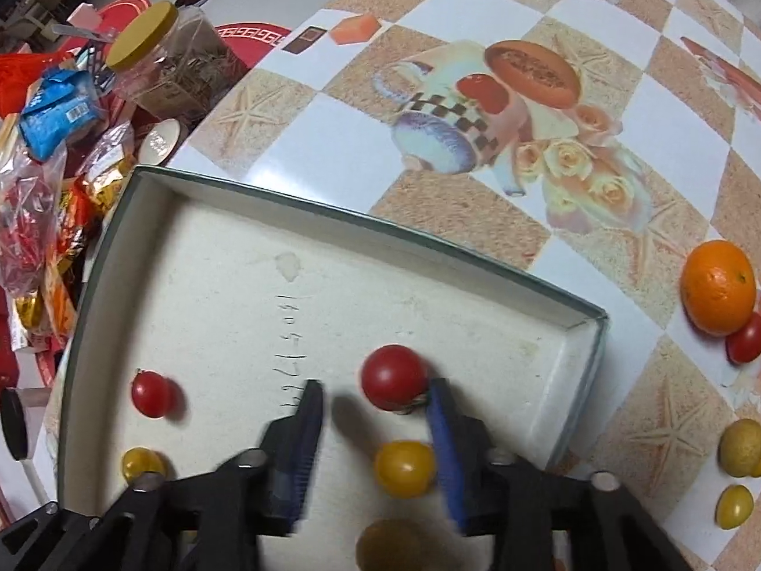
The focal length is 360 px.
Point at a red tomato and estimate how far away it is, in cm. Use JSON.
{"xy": [394, 380], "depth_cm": 11.2}
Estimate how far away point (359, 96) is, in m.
0.157
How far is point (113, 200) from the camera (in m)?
0.353
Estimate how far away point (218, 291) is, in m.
0.153
